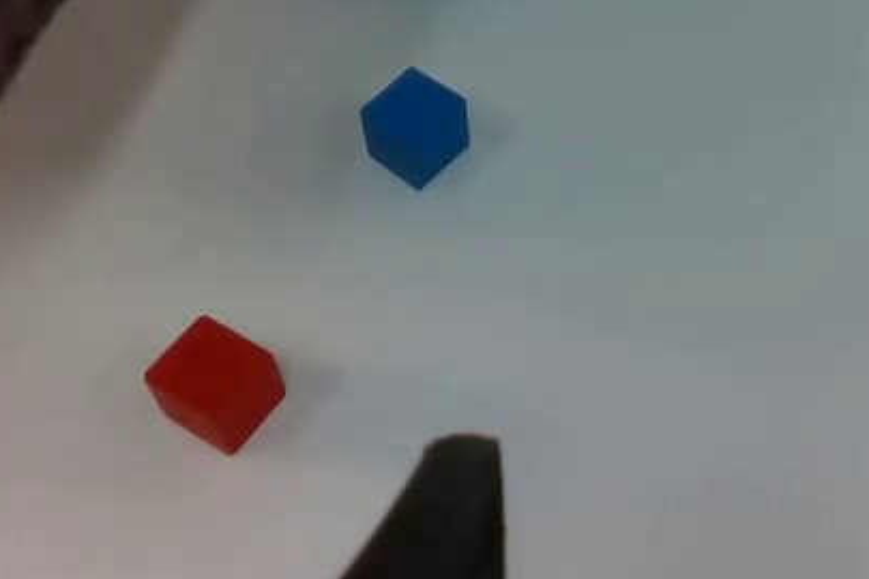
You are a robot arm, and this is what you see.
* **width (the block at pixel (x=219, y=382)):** 3.8 centimetres
